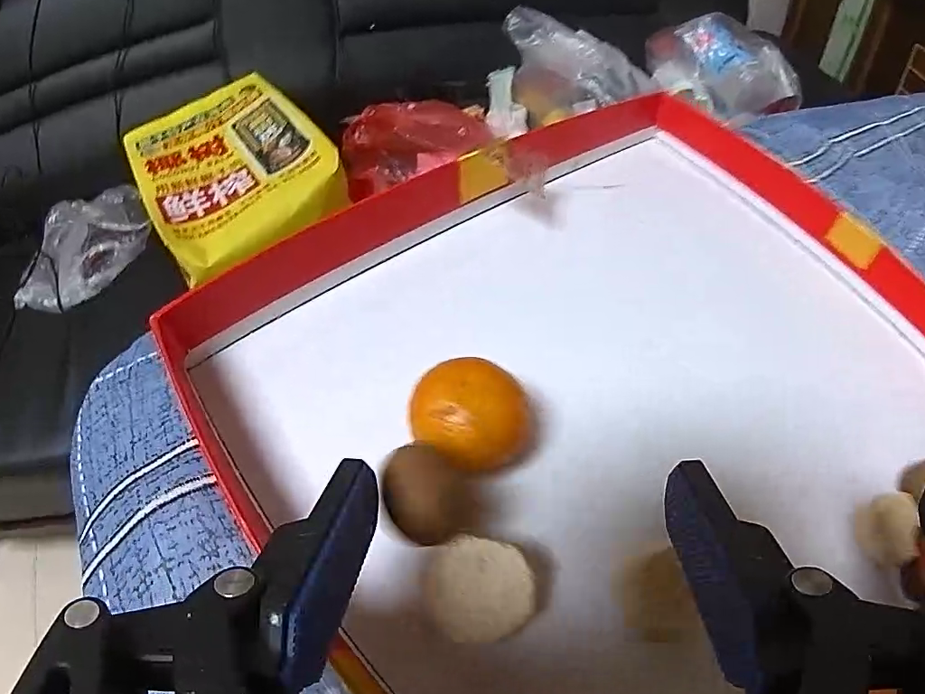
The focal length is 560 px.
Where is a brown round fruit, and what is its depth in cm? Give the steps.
Location: (424, 493)
Edge pixels: (386, 457), (461, 532)
Size in pixels = √((461 − 386)² + (532 − 457)²) = 106 px
Actual size ≈ 2.6 cm
Depth = focal length × actual size ÷ size in pixels = 560 × 2.6 ÷ 106 = 13.7 cm
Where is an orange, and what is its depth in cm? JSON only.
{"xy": [471, 426], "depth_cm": 14.0}
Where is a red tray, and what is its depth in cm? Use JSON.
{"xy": [853, 240], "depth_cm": 22.7}
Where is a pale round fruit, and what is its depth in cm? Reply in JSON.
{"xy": [480, 588], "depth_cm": 12.5}
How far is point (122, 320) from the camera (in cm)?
61.6
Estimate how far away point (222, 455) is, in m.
0.145
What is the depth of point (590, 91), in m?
0.723
